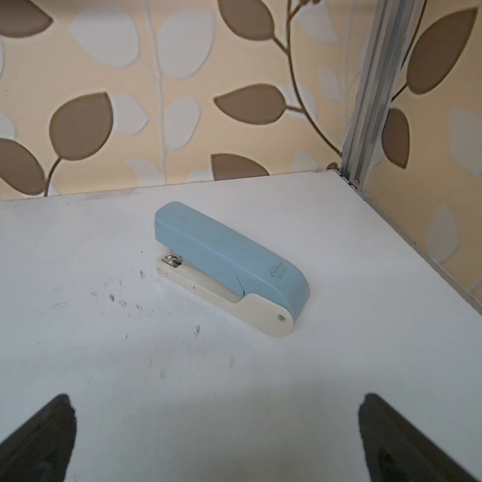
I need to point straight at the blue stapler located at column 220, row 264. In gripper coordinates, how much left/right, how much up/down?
0.005m right / 0.033m down
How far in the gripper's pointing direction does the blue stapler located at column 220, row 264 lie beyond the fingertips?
0.146m
